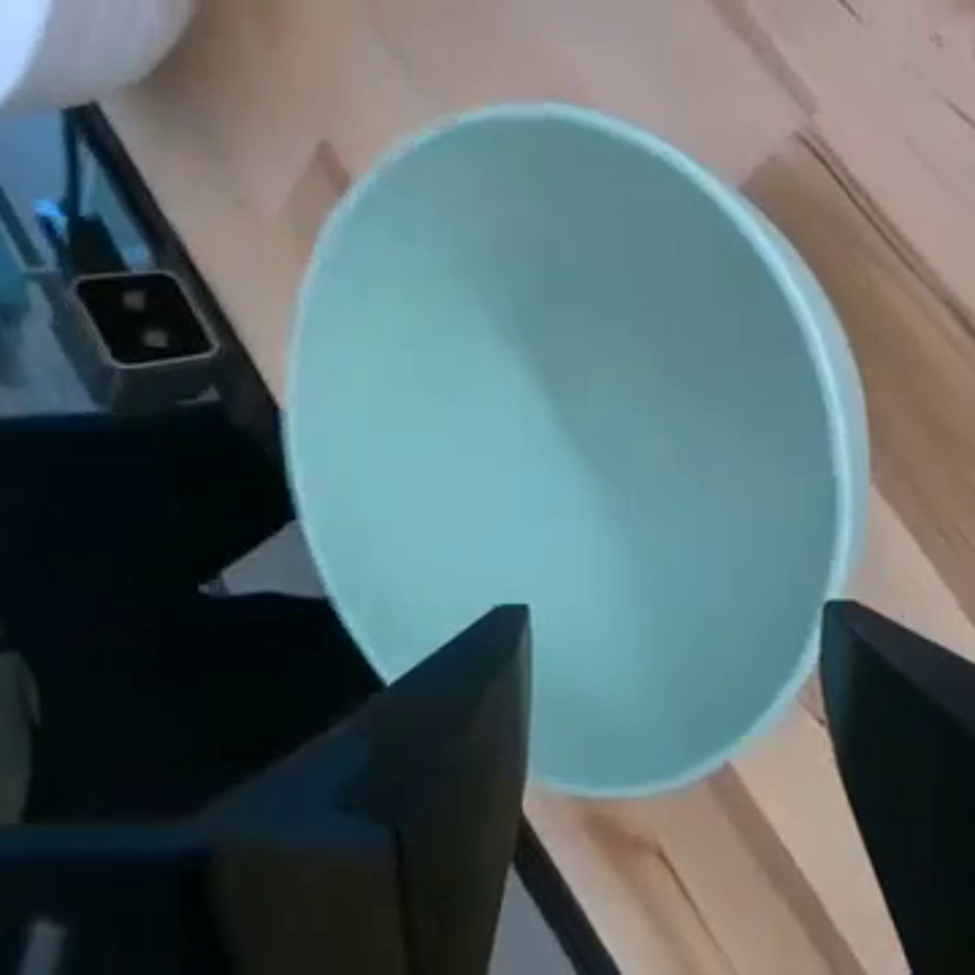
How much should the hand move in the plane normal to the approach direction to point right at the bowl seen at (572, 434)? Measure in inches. 0.8 to the left, then 0.8 down
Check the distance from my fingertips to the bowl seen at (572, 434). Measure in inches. 6.1
